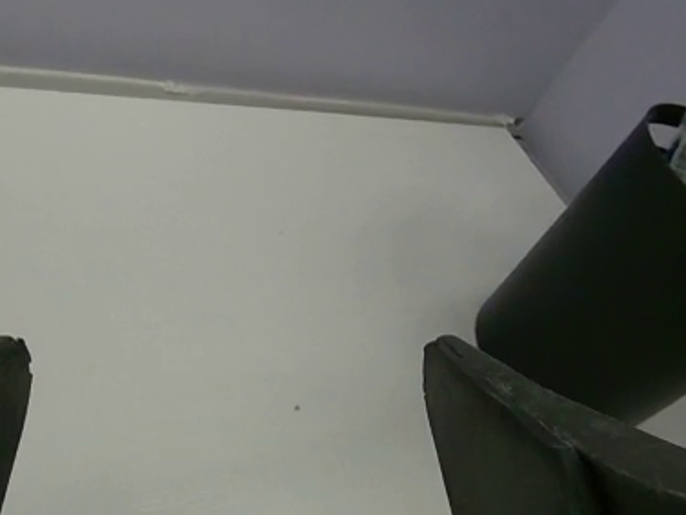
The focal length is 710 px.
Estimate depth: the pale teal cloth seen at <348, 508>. No pale teal cloth in view, so I can't say.
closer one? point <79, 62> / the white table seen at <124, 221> It's the white table seen at <124, 221>.
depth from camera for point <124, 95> 74.2 centimetres from the camera.
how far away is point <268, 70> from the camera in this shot Maybe 83.4 centimetres.
